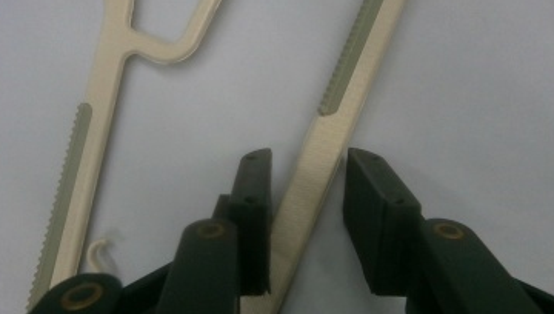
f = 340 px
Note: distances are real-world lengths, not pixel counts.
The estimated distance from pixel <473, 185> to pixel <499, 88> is 34 mm.
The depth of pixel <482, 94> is 109 mm.
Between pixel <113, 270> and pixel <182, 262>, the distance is 63 mm.
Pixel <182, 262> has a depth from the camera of 59 mm.
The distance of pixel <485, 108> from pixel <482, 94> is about 5 mm.
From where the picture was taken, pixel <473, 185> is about 106 mm away.
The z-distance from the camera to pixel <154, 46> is 113 mm.
